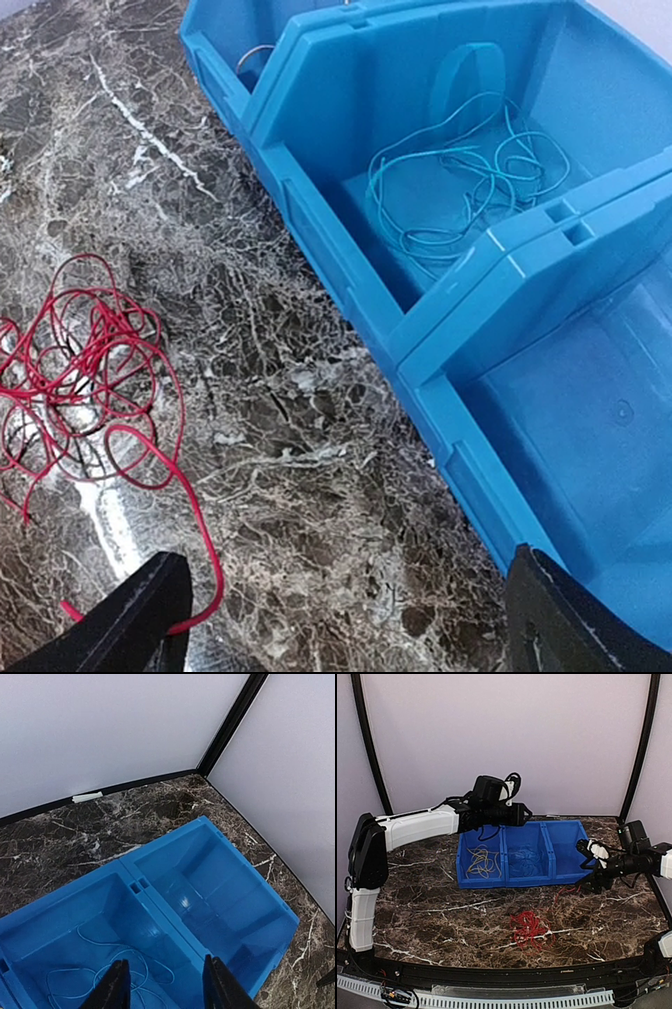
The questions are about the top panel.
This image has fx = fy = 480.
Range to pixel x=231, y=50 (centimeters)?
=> Depth: 32.7 centimeters.
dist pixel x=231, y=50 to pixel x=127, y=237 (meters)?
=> Roughly 0.173 meters in a straight line.
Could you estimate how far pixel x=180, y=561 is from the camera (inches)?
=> 3.8 inches.
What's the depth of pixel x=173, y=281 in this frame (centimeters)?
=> The camera is 27.4 centimeters from pixel x=173, y=281.
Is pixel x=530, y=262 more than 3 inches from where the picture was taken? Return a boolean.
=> true
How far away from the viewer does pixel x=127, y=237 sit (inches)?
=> 11.4 inches.
